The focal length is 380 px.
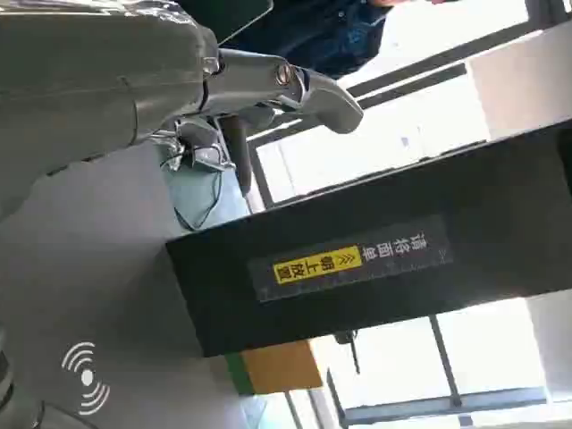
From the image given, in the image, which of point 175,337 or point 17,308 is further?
point 175,337

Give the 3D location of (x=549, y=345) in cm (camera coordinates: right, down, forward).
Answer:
(156.1, 78.0, 232.9)

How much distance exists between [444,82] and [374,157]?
0.657 metres

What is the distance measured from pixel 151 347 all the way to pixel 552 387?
109.97 inches

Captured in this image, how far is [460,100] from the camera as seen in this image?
2.560 meters

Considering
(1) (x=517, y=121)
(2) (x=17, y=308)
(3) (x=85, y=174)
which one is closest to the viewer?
(2) (x=17, y=308)

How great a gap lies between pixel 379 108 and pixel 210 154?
7.428 ft

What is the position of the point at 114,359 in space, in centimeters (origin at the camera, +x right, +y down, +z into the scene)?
(-15.2, 12.9, 33.0)

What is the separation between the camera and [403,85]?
8.657 feet

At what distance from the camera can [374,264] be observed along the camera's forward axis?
16.07 inches

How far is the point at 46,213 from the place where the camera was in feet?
0.987

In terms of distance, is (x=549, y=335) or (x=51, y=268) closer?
(x=51, y=268)

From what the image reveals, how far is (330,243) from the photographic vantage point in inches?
16.33

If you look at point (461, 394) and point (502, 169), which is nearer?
point (502, 169)

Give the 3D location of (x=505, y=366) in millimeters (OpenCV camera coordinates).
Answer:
(1554, 1084, 2769)

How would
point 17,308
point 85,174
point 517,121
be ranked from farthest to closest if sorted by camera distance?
point 517,121, point 85,174, point 17,308

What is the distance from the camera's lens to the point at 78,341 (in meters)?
0.296

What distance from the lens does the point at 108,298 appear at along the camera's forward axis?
0.344 meters

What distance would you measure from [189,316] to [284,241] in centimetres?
16.3

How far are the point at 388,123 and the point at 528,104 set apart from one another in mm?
850

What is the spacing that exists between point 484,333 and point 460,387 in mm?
469

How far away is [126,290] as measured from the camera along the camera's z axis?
0.372 meters

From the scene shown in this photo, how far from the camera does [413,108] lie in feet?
8.699
